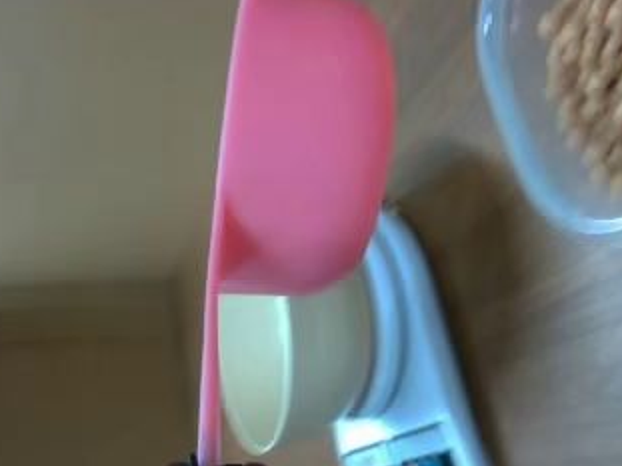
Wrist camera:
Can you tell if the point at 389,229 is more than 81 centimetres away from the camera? nope
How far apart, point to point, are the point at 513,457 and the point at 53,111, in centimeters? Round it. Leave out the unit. 59
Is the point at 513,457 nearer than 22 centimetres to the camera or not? nope
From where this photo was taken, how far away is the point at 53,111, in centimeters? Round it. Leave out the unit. 71
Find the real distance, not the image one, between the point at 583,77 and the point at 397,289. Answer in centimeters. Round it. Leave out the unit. 19
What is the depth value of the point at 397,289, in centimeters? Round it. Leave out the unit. 39
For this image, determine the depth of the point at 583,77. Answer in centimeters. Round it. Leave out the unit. 23
